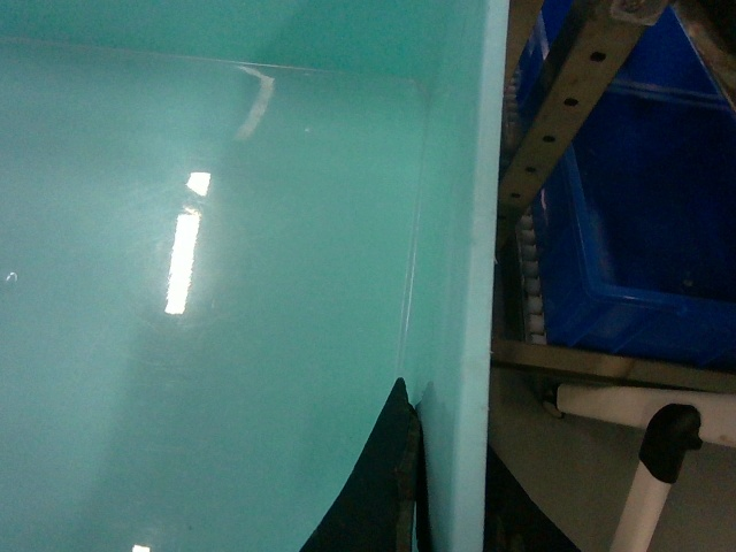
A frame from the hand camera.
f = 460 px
how far away is the point at 704,331 from the bin near 229,230
Looks like 64.9 centimeters.

Verify: the point at 704,331 has smaller depth from the camera than the point at 182,344. Write 1 for yes and 0 for no.
0

Judging from the image, how far is the point at 217,431 from the point at 483,485?
My estimate is 10.9 centimeters.

